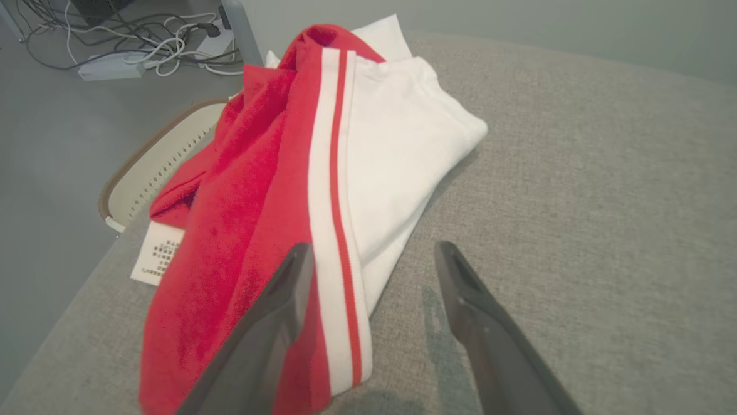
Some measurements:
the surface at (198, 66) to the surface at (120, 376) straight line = 1101 millimeters
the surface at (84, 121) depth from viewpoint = 896 millimeters
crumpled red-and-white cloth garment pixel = (381, 133)
